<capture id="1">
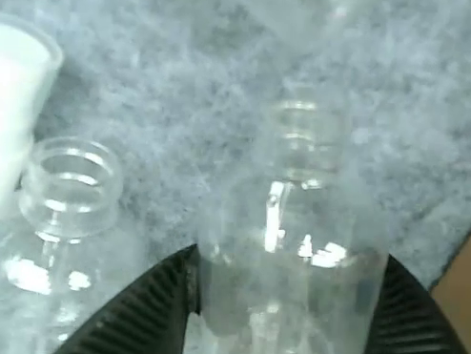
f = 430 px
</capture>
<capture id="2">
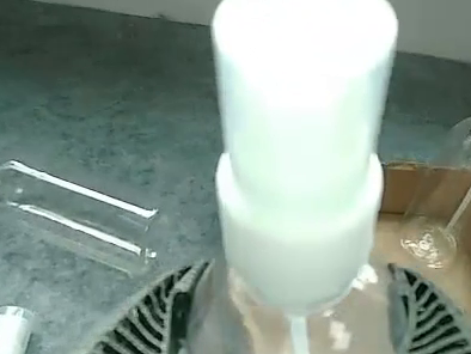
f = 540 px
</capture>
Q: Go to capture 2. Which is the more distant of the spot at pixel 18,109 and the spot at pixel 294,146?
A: The spot at pixel 18,109.
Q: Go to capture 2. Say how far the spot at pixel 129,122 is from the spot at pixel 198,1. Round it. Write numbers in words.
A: Fourteen centimetres.
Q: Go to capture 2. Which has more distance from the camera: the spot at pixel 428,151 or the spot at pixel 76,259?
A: The spot at pixel 428,151.
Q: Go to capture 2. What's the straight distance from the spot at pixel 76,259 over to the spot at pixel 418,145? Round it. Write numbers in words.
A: Twenty-five centimetres.
